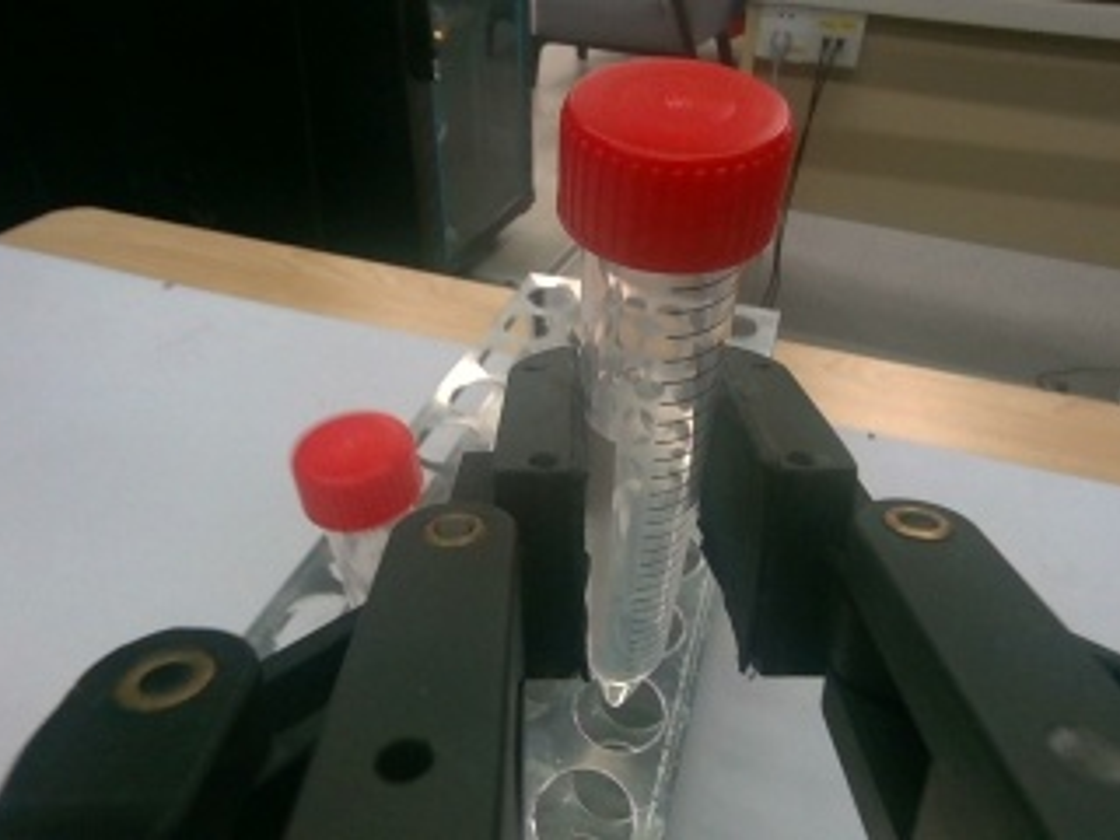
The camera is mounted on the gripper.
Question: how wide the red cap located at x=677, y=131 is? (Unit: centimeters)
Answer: 1.9

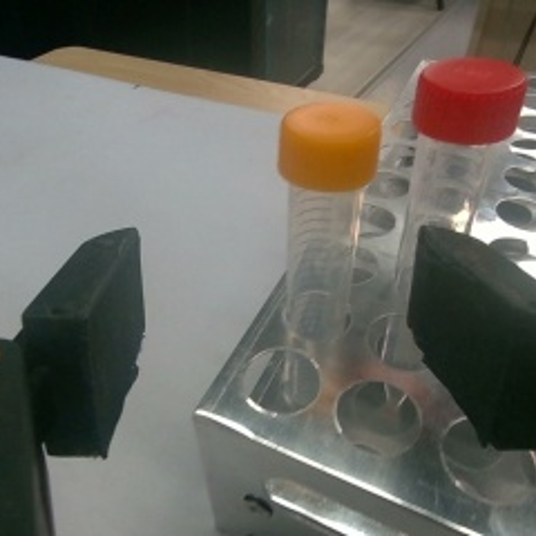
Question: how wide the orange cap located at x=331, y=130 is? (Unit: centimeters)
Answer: 2.0

